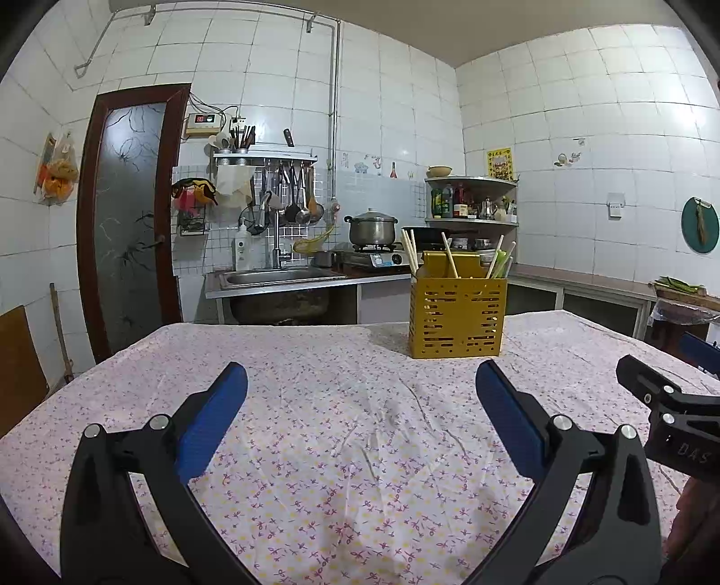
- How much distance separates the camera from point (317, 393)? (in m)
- From the viewpoint of this photo, point (317, 393) is 0.325m away.
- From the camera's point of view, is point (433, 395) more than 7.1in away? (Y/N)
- Y.
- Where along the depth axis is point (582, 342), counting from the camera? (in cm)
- In camera coordinates, point (582, 342) has a depth of 41.3cm.
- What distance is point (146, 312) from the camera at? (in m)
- The camera is separated from point (146, 312) by 1.212m.
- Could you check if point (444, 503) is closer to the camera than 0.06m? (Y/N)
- N.
